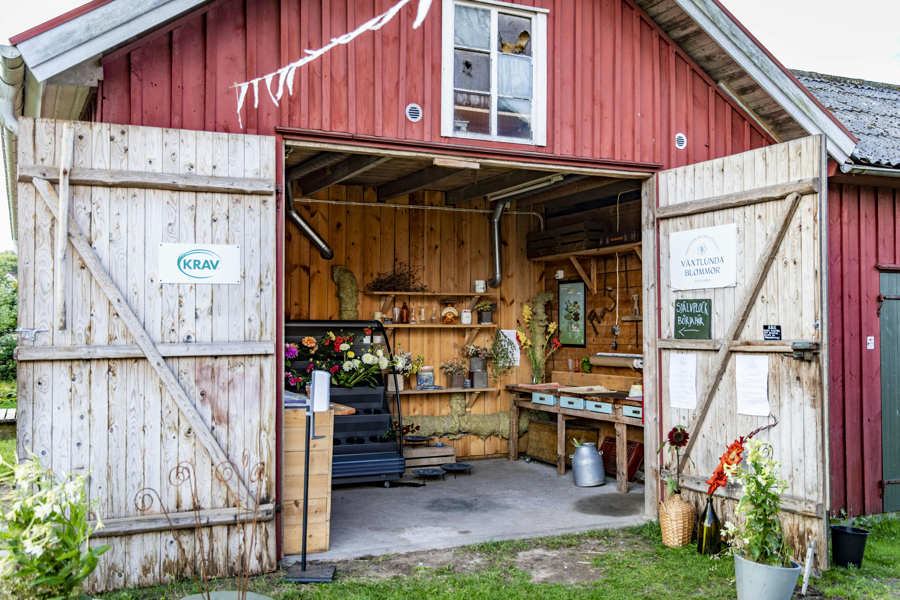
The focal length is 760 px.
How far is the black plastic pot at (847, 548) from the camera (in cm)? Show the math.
Opposite edges: (845, 526), (845, 566)
Real size ≈ 28.2 cm
Size in pixels = 566 − 526 = 40 px
Depth = focal length × real size ÷ size in pixels = 760 × 28.2 ÷ 40 = 535.8 cm
